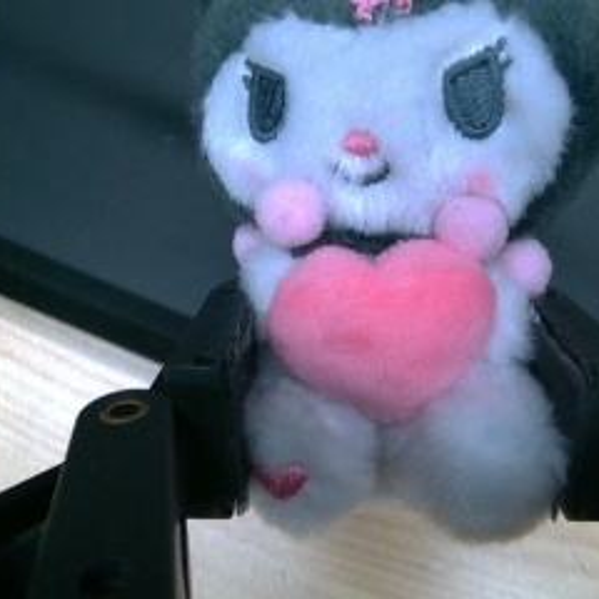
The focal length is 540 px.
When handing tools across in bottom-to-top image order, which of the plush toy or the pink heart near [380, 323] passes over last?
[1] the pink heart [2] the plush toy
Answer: 2
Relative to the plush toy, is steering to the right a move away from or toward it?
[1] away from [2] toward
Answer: 2
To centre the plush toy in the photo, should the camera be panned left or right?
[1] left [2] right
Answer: 2
